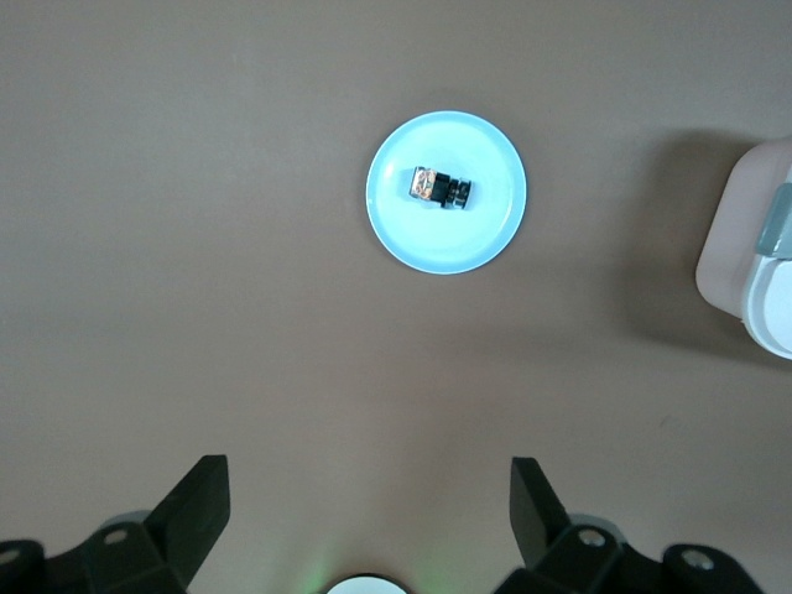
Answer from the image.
The blue plate @ column 438, row 240, left or right of the fingertips, and how much?
Options: 5.6 cm right | 5.6 cm left
5.6 cm right
by how far is the blue plate @ column 438, row 240 above or below the gripper axis in the wrist cam image
Options: 10.0 cm up | 10.0 cm down
10.0 cm up
What is the depth gap between the gripper fingertips and the blue plate @ column 438, row 240, along the approach direction only?
Options: 25.5 cm | 9.1 cm | 15.2 cm | 42.8 cm
42.8 cm
